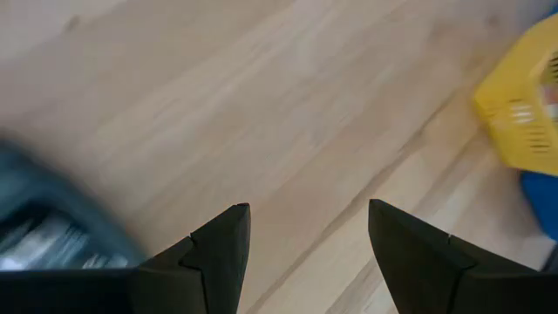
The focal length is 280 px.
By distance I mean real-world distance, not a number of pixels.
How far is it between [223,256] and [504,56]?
0.36 metres

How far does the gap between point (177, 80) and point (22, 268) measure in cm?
11.2

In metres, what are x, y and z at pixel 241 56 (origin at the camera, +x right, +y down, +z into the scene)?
(-0.026, -0.066, 0.180)

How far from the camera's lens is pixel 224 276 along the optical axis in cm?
7.4

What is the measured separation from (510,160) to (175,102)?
12.07 inches

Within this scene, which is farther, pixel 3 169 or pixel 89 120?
pixel 89 120

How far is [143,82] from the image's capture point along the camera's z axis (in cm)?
15.6

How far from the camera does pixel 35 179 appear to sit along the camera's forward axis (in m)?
0.11

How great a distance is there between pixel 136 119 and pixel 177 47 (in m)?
0.05

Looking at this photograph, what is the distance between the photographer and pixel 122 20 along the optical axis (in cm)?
15.2

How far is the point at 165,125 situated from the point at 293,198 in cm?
9.3

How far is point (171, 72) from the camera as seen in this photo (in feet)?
0.53

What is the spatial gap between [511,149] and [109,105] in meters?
0.33

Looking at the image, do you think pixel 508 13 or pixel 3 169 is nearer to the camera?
pixel 3 169

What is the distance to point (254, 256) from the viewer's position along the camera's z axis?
0.595 ft

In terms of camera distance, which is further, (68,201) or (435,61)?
(435,61)

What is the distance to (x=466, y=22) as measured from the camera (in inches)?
10.79

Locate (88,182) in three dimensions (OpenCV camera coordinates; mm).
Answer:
(-100, 12, 145)

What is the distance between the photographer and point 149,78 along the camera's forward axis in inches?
6.21

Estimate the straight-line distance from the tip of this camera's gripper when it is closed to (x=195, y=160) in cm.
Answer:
8.6

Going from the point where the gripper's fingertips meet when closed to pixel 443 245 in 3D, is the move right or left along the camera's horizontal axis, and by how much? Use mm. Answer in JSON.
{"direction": "right", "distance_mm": 29}

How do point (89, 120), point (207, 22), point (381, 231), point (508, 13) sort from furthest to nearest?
point (508, 13) > point (207, 22) > point (89, 120) > point (381, 231)

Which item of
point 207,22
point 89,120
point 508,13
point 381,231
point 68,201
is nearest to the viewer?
point 381,231

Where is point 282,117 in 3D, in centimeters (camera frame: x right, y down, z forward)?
(0.0, -2.9, 19.1)

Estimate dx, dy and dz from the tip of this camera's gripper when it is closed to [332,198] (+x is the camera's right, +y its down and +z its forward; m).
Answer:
(0.027, 0.009, 0.097)

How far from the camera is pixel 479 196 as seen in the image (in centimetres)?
27.8

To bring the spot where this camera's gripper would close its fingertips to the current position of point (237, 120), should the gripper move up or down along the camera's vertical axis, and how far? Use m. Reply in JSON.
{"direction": "up", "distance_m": 0.044}
